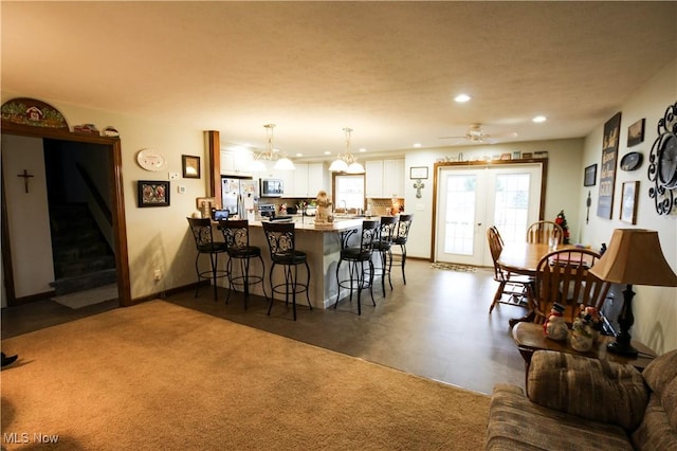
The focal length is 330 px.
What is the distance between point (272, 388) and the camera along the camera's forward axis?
2.41 metres

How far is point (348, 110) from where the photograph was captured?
368 centimetres

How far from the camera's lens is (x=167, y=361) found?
2789mm

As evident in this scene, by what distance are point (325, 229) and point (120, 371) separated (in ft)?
7.59

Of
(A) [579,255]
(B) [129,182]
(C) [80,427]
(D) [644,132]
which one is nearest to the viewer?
(C) [80,427]

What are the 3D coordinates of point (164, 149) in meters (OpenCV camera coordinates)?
(-2.38, -1.04, 4.46)

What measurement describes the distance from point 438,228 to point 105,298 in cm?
586

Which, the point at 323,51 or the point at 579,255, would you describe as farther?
the point at 579,255

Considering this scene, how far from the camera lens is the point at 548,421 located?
1.42 meters

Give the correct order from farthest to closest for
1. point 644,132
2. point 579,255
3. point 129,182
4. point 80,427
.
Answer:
1. point 129,182
2. point 579,255
3. point 644,132
4. point 80,427

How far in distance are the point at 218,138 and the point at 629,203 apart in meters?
5.05

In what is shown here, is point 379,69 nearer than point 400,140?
Yes

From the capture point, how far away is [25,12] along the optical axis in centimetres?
173

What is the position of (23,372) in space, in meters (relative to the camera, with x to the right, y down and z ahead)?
(-2.53, 1.18, 2.62)

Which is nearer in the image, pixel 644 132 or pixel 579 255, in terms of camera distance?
pixel 644 132

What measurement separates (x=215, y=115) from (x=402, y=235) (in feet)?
10.1

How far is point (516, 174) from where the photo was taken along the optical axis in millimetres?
5984

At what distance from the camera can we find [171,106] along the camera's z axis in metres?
3.59

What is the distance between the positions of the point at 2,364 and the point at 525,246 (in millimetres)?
5458

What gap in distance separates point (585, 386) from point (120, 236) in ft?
15.2

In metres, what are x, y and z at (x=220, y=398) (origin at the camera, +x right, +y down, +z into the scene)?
(-0.83, 1.22, 2.29)

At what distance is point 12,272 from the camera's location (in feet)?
13.8

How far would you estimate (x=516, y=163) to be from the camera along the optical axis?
592 cm
